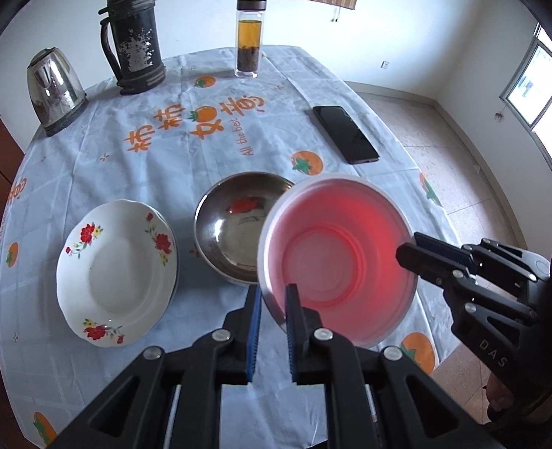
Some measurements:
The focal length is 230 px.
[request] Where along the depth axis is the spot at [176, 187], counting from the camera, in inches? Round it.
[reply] around 12 in
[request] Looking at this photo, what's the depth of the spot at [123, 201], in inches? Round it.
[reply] around 9 in
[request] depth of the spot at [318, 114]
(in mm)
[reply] around 411 mm
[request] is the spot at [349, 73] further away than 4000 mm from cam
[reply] no
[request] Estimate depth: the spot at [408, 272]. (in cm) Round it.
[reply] around 14 cm
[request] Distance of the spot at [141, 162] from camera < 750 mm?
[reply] yes
